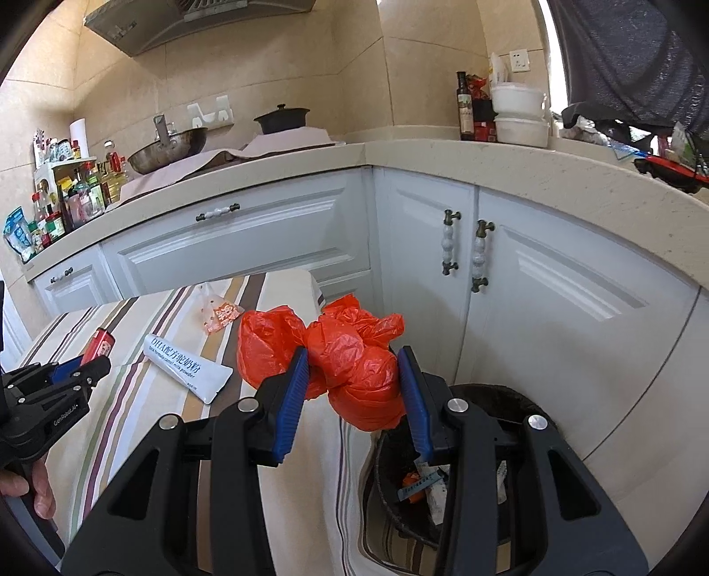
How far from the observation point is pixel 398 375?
11.4cm

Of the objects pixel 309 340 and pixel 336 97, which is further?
pixel 336 97

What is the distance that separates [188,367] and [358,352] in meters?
0.204

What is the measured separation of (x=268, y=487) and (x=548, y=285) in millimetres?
362

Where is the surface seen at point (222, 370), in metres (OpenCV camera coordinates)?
(-0.125, 0.080, 0.230)

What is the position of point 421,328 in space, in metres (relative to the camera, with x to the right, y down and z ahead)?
(0.171, 0.110, 0.678)

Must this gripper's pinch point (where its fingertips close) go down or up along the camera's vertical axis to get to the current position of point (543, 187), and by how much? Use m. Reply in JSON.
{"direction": "up", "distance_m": 0.141}

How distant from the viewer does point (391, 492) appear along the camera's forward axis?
0.318 meters

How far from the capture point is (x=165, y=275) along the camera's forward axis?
621 millimetres

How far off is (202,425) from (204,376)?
183 millimetres

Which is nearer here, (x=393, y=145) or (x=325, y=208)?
(x=393, y=145)

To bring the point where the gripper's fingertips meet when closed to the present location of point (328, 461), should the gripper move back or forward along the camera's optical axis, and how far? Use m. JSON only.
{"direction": "forward", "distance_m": 0.048}

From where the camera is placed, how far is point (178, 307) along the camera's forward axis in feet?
1.205

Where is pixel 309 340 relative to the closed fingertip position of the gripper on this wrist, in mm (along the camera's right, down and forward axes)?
(-22, -12, -9)

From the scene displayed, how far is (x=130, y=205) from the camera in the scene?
49.4 cm

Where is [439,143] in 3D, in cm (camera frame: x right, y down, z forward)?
(13.1, -21.9, 36.6)

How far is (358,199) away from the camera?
0.726m

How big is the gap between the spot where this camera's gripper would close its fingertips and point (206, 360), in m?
0.188

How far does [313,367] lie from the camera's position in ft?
0.390

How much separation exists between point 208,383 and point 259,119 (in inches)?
34.45

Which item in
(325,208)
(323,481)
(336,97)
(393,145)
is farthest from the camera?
(336,97)

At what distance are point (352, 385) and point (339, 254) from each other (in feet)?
2.262

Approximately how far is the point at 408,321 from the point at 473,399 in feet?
1.230

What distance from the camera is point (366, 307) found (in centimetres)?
90.7

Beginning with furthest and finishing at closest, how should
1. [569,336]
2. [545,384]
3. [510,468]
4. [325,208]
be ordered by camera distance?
[325,208] → [545,384] → [569,336] → [510,468]

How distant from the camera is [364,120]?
88.6 cm
